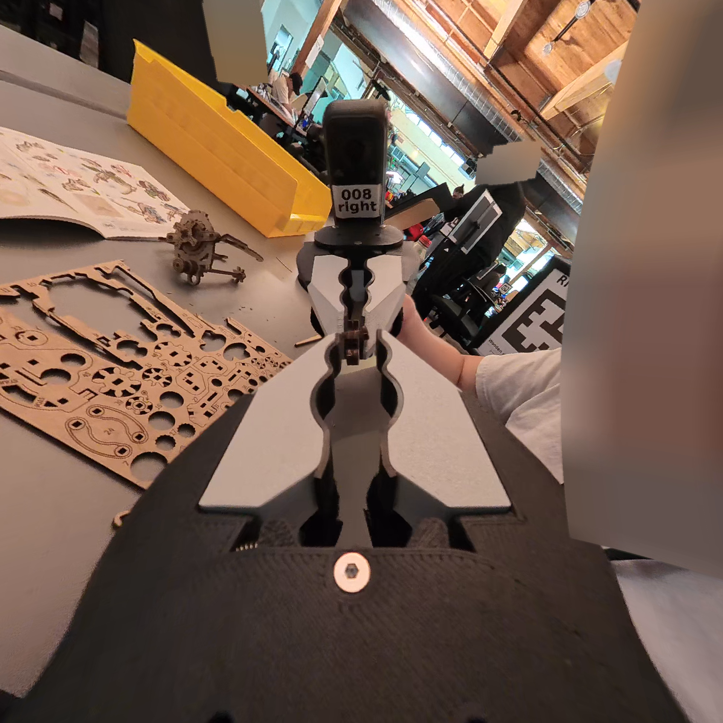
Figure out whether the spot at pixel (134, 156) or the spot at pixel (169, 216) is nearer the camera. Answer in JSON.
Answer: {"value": "spot at pixel (169, 216)"}
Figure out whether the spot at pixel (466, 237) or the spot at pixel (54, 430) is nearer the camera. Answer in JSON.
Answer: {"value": "spot at pixel (54, 430)"}
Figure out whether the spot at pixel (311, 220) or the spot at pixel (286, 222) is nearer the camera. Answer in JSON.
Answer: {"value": "spot at pixel (286, 222)"}
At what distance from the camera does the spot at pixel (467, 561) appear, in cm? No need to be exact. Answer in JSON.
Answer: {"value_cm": 5}
